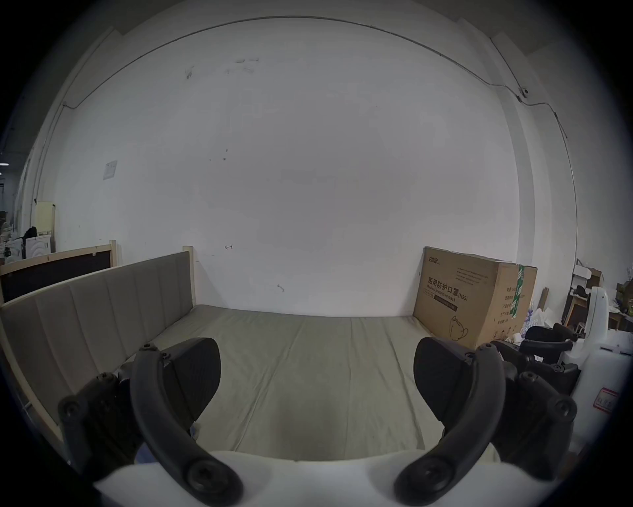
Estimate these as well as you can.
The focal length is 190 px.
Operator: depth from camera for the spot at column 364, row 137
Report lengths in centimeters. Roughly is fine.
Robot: 100 cm.
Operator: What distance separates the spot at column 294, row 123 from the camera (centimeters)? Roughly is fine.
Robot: 96 cm.
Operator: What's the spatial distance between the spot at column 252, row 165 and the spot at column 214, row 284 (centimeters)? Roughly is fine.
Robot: 76 cm.
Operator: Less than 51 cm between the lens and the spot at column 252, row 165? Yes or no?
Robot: No.
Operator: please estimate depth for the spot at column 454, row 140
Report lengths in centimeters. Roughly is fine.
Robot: 102 cm.
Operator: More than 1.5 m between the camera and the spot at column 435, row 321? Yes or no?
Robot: No.
